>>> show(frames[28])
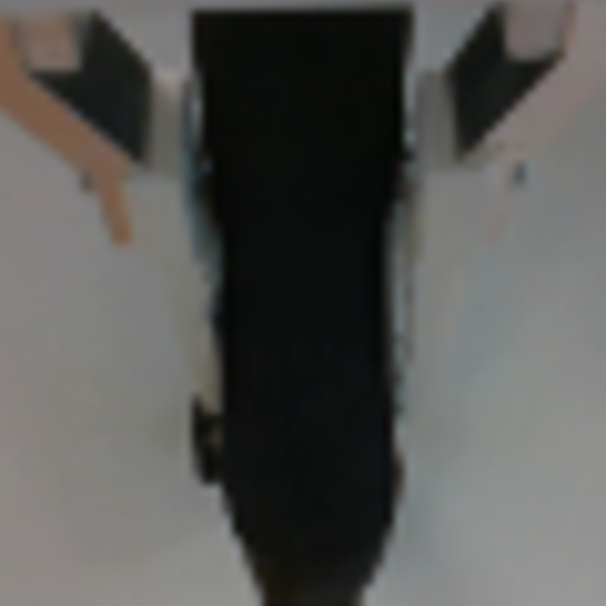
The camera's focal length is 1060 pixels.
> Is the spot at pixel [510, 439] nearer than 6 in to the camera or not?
no
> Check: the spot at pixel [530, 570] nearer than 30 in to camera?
yes
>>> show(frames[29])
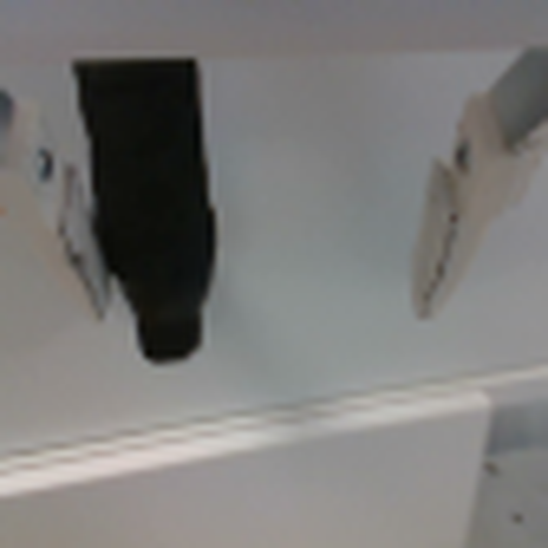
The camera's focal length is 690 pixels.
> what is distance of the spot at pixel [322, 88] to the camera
approximately 10.0 in
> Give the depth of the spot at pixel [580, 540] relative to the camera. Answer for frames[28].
approximately 11.3 in
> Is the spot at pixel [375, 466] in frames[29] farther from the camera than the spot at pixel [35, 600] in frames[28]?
yes
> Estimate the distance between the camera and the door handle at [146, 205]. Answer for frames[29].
approximately 7.0 in
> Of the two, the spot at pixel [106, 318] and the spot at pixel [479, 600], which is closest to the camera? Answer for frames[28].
the spot at pixel [106, 318]
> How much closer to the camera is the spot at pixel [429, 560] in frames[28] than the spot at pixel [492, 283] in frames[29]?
1.8 in
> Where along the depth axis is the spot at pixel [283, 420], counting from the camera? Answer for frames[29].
approximately 13.3 in
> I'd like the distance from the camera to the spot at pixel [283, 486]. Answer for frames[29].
approximately 13.6 in
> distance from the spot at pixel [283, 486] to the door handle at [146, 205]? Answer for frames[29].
approximately 8.3 in
